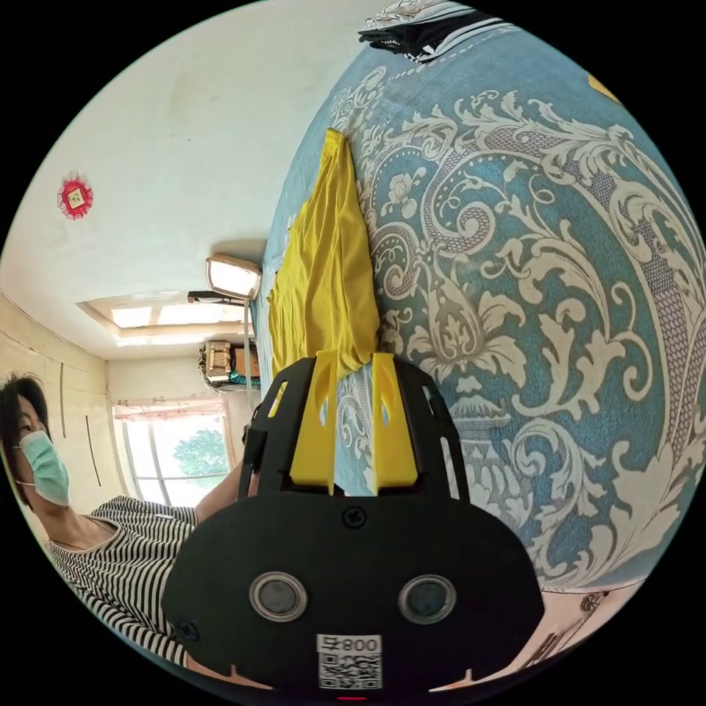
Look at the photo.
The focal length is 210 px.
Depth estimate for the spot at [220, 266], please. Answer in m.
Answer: About 1.160 meters.
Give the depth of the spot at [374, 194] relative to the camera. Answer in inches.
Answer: Roughly 8.6 inches.
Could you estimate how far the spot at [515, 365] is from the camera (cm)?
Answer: Looks like 10.4 centimeters.
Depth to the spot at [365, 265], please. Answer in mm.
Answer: Its depth is about 226 millimeters.
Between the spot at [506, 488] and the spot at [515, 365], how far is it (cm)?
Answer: Close to 8.4 centimeters.
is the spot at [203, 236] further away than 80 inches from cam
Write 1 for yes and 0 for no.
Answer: 0
